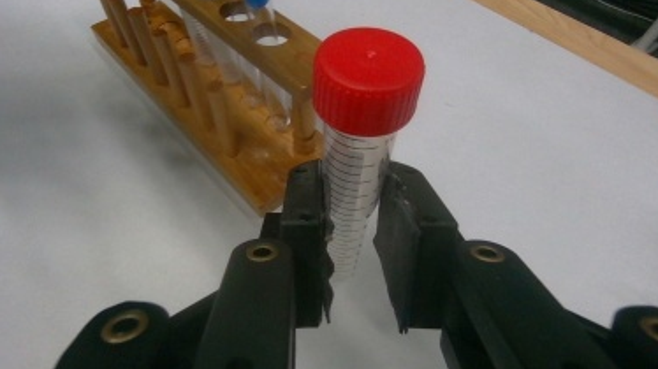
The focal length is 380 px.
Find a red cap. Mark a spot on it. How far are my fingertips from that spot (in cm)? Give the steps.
Where the fingertips would meet: at (344, 196), depth ~ 11.2 cm
Red cap: at (368, 81), depth ~ 5.5 cm
Forward = object depth - fingertip depth = 5.5 - 11.2 = -5.7 cm
Right of the fingertips ~ -0.1 cm
Down from the fingertips ~ -2.0 cm
Total distance = sqrt(forward**2 + right**2 + down**2) = sqrt((-5.7)**2 + (-0.1)**2 + (-2.0)**2) = 6.0 cm
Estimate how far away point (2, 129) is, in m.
0.27
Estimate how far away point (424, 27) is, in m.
0.37
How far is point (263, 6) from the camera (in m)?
0.19
